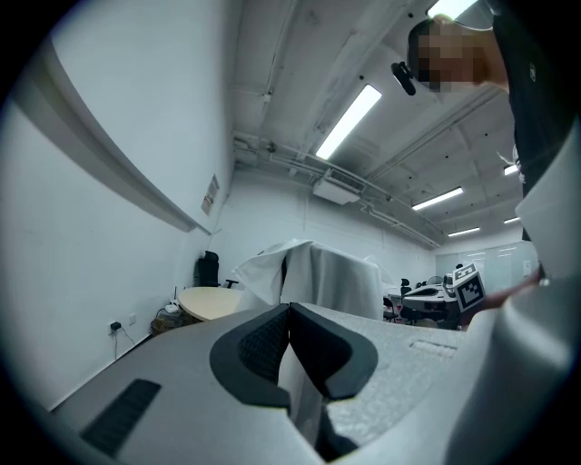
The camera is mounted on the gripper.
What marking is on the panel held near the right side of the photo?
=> It has a black-and-white blocky square marker pattern on it.
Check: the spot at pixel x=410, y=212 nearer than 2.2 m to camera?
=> no
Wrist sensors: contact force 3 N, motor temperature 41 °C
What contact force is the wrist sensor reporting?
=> The wrist sensor reports a contact force of 3 N.
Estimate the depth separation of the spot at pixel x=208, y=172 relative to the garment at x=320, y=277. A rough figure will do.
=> 1.3 m
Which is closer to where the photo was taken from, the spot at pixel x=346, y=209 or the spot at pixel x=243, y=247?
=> the spot at pixel x=243, y=247
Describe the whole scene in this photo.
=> A dark two-fingered gripper points into a white-walled room with long ceiling lights, seen through a wide fisheye lens. Pale fabric is draped over something in the middle, with a light-coloured rounded table behind it to the left. A person in a dark top leans in at the upper right, and office-like furniture is visible in the background.
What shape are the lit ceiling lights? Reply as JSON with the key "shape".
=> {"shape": "long rectangular strip"}
